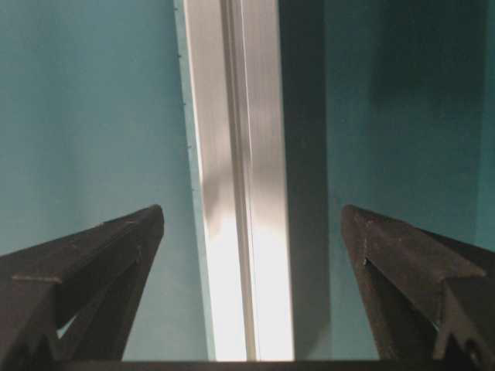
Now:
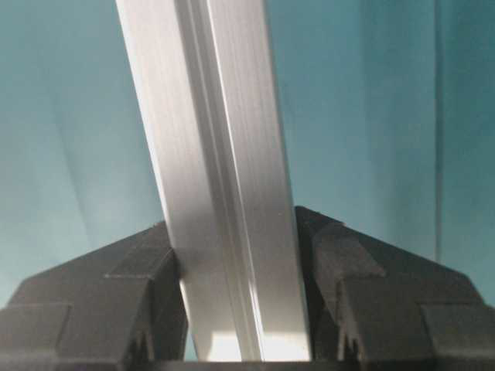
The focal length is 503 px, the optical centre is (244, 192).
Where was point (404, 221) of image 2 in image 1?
out of view
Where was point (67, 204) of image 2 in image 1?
out of view
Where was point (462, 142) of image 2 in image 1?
out of view
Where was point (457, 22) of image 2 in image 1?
out of view
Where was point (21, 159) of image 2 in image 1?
out of view
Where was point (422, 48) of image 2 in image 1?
out of view
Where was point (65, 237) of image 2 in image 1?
out of view
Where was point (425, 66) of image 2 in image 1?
out of view
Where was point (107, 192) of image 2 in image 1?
out of view
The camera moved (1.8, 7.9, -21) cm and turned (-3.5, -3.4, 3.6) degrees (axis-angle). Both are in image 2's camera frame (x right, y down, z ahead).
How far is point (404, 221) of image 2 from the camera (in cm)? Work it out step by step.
Match in image 1: out of view, so can't triangulate
Depth ≈ 47.2 cm
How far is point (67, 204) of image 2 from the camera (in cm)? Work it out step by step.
Match in image 1: out of view, so can't triangulate
Depth ≈ 47.1 cm
